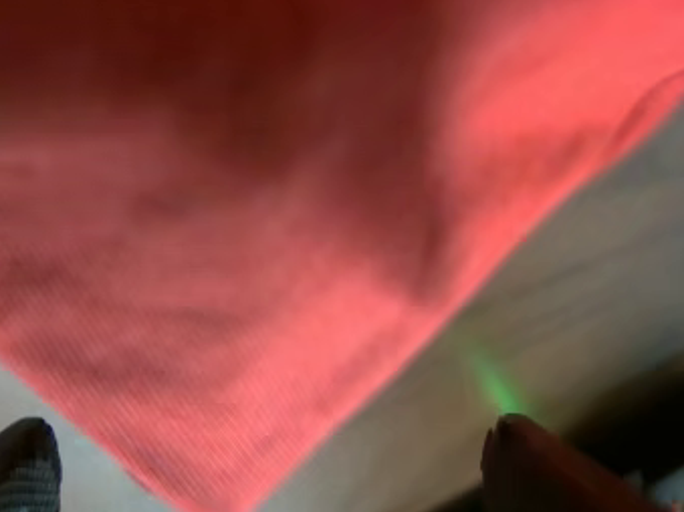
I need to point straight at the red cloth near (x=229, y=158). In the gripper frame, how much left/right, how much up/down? 0.6 cm to the left, 3.4 cm up
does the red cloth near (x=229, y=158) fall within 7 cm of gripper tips Yep
